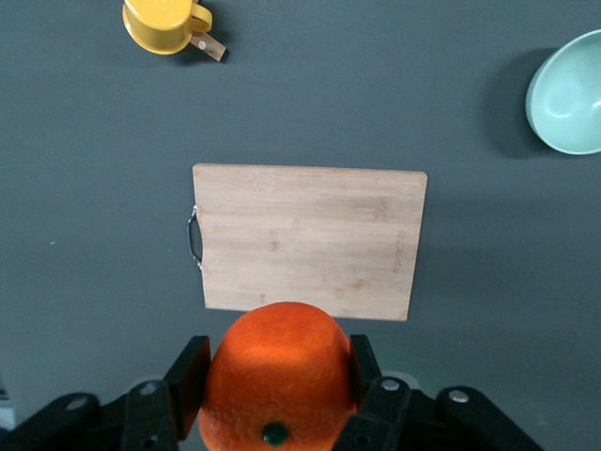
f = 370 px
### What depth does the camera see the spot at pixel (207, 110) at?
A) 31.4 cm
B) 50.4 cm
B

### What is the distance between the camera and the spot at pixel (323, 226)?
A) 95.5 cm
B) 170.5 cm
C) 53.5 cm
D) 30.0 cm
C

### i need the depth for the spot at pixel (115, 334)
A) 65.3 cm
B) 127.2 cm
A

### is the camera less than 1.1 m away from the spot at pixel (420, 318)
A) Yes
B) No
A

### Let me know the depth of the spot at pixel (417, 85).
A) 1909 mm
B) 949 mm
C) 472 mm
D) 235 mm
C

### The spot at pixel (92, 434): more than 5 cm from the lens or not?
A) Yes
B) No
A

